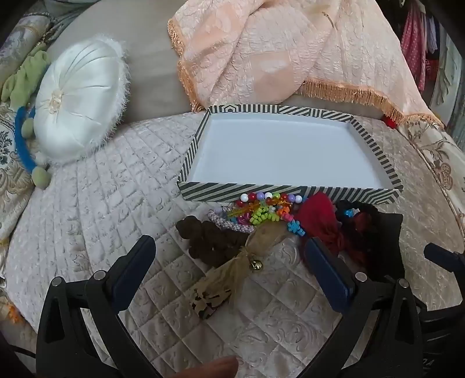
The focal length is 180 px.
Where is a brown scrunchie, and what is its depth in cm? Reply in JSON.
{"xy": [204, 238], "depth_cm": 17.4}
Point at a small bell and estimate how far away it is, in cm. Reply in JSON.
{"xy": [257, 265], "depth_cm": 16.3}
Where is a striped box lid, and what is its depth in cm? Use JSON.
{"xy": [204, 145], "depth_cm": 31.1}
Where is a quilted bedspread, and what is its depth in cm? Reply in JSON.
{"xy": [87, 233], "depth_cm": 20.6}
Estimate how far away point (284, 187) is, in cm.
19.1
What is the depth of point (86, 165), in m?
0.325
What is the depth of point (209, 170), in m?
0.269
